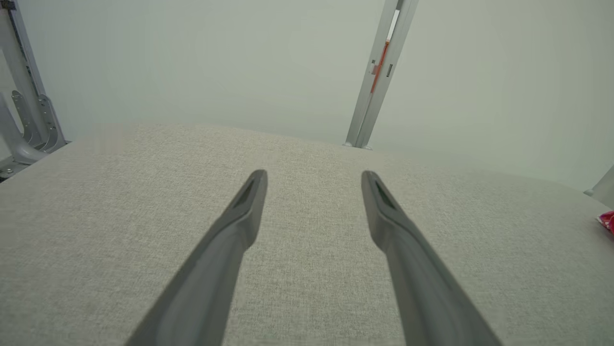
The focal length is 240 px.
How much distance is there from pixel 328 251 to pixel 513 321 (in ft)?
0.589

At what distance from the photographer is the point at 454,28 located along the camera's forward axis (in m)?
0.598

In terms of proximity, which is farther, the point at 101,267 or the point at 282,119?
the point at 282,119

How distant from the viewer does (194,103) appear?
0.708 metres

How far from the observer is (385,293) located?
0.204 meters

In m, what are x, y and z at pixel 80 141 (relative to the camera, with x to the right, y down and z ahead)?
(-0.342, -0.036, 0.337)

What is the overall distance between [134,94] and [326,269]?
2.597ft

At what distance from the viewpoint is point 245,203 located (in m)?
0.083

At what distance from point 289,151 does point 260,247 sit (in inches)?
7.67

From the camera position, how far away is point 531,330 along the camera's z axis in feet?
0.643

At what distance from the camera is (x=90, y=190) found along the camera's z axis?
0.811 feet

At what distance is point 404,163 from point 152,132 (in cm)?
43.5

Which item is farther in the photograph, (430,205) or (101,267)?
(430,205)

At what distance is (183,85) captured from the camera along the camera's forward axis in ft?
2.234

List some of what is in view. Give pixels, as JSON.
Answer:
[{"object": "garment", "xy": [607, 221]}]

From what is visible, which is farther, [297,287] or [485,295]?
[485,295]

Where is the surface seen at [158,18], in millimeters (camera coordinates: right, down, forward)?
(-388, -382, 591)

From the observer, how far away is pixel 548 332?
0.196 meters
